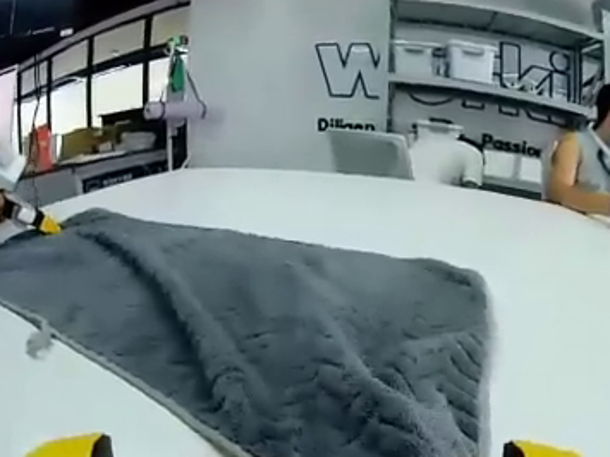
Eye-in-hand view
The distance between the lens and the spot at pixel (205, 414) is 0.186 metres.
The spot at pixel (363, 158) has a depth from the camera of 1.447 metres.
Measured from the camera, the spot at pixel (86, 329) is 0.261 metres away.
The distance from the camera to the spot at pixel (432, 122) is 2.179 metres.
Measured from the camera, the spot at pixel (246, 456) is 0.160 metres away.
